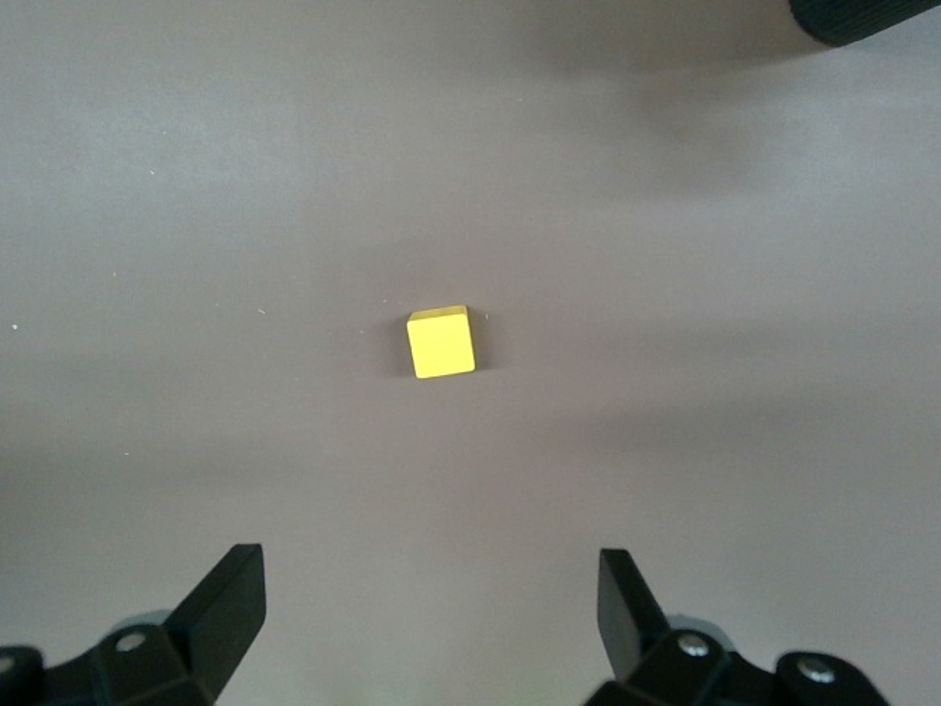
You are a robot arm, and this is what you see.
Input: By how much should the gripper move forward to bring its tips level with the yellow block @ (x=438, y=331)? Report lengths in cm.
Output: 30.8 centimetres in the pointing direction.
